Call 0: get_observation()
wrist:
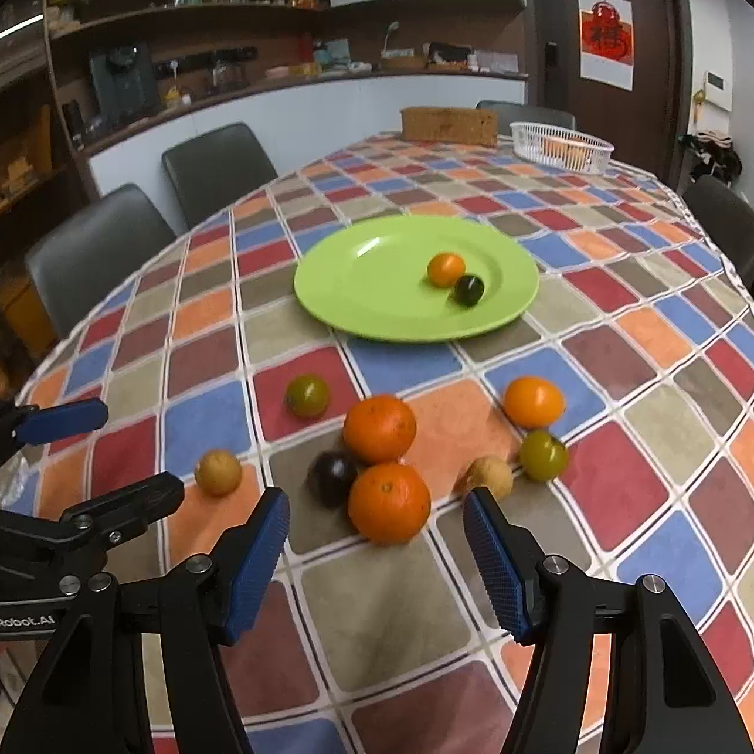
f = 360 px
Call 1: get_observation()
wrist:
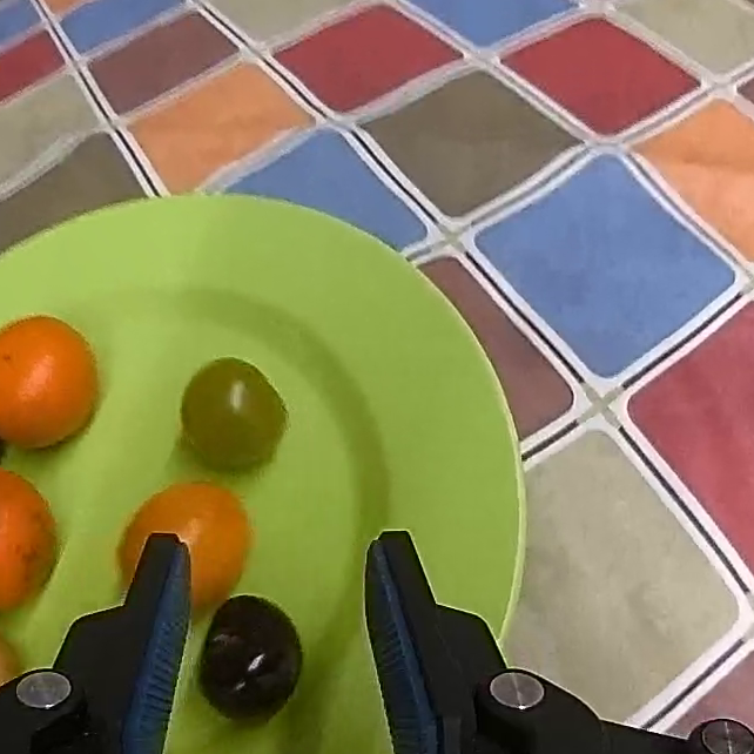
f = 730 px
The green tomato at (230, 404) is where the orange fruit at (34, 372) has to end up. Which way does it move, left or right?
Right.
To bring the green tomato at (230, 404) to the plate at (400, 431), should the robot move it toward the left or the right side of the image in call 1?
Right.
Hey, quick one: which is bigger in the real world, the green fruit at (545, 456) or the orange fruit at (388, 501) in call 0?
The orange fruit.
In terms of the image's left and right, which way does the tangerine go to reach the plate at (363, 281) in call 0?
Left.
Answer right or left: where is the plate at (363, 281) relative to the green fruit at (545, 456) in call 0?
Left.
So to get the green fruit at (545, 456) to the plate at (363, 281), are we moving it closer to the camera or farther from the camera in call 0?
Farther.
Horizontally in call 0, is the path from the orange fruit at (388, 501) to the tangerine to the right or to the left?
Right.
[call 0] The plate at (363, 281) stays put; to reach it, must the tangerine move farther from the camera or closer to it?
Farther.
